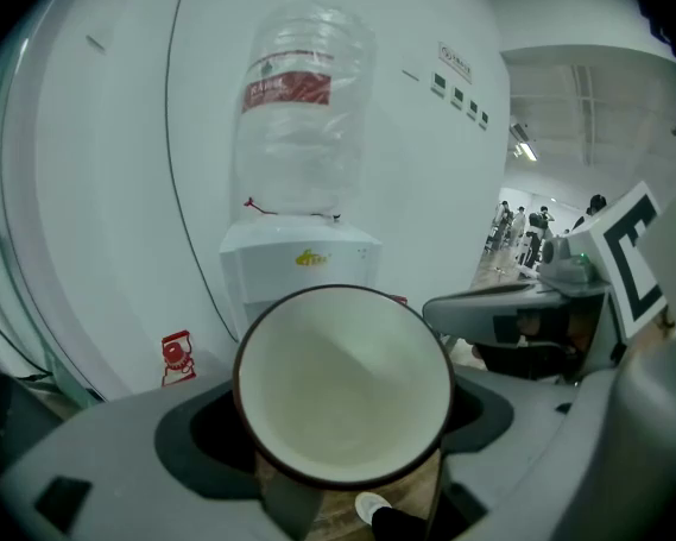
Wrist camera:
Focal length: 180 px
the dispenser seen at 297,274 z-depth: 29.5 centimeters
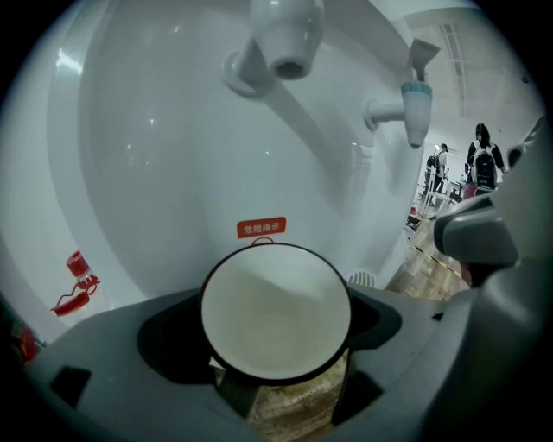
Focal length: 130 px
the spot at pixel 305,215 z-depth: 9.0 centimeters
